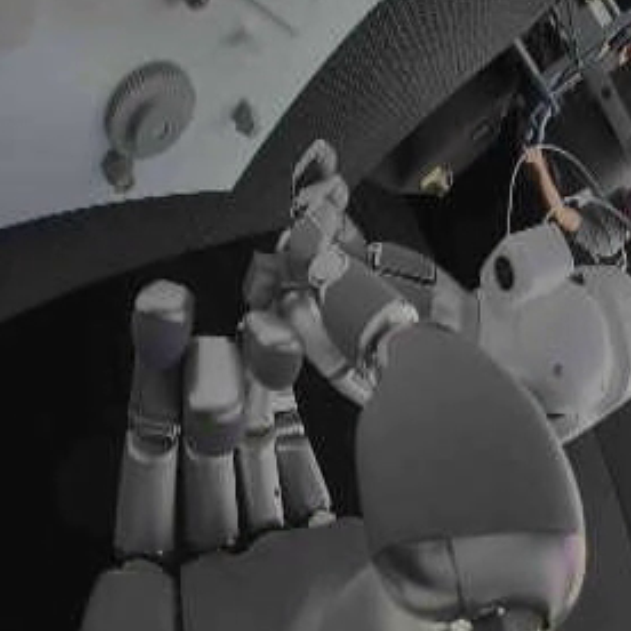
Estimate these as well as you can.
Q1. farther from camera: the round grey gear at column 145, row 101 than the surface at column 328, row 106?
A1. no

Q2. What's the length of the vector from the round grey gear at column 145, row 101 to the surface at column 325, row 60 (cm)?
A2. 17.4

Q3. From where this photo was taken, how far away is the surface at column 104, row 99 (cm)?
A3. 14.3

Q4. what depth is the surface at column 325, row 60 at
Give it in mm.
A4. 258

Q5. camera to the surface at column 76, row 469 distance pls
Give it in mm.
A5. 394

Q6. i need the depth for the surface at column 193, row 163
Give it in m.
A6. 0.258

